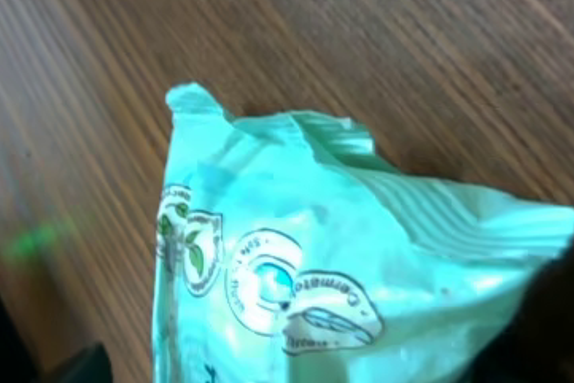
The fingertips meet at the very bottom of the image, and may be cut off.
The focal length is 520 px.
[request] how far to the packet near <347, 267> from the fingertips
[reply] 46 millimetres
